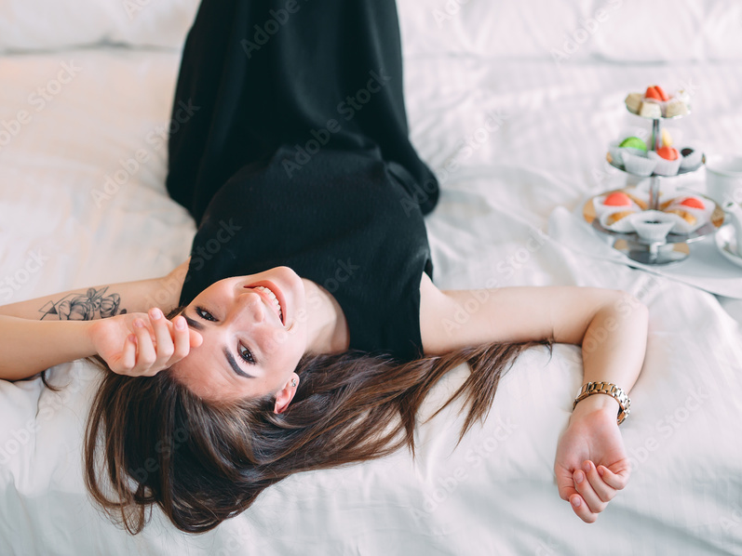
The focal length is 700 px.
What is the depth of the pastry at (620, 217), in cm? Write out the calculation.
Edges: (605, 224), (636, 211)
Physical size ≈ 6.0 cm
Size in pixels = √((636 − 605)² + (224 − 211)²) = 34 px
Depth = focal length × physical size ÷ size in pixels = 700 × 6.0 ÷ 34 = 123.5 cm
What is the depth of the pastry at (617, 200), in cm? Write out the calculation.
Edges: (603, 202), (631, 202)
Physical size ≈ 5.2 cm
Size in pixels = 631 − 603 = 28 px
Depth = focal length × physical size ÷ size in pixels = 700 × 5.2 ÷ 28 = 130.0 cm
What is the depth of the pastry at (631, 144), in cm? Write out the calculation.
Edges: (619, 144), (647, 149)
Physical size ≈ 5.0 cm
Size in pixels = √((647 − 619)² + (149 − 144)²) = 28 px
Depth = focal length × physical size ÷ size in pixels = 700 × 5.0 ÷ 28 = 125.0 cm
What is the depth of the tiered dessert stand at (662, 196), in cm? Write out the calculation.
Edges: (655, 86), (655, 265)
Physical size ≈ 33.0 cm
Size in pixels = 265 − 86 = 179 px
Depth = focal length × physical size ÷ size in pixels = 700 × 33.0 ÷ 179 = 129.1 cm
